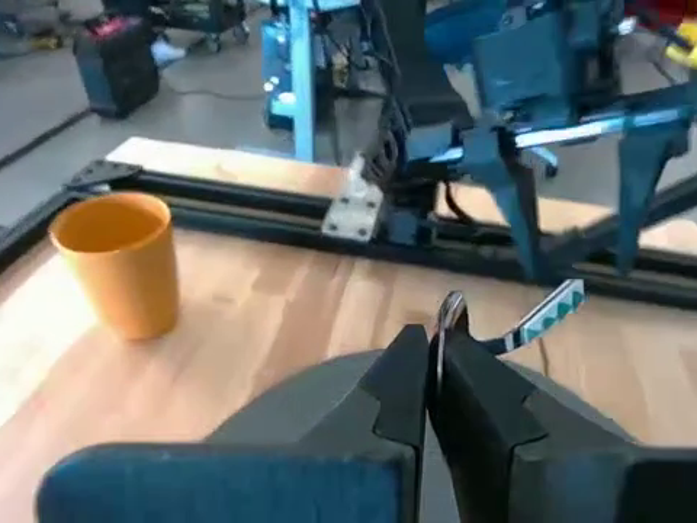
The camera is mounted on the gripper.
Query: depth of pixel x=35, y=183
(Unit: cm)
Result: Depth: 219.3 cm.
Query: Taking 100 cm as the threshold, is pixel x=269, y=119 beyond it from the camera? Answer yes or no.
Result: yes
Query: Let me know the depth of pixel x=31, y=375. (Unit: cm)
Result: It's roughly 37.8 cm from the lens.
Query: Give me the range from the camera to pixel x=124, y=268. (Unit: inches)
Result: About 13.7 in.
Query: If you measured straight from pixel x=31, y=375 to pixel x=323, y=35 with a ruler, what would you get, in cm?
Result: About 186.9 cm, straight-line.
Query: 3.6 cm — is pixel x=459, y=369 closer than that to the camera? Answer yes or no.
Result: no
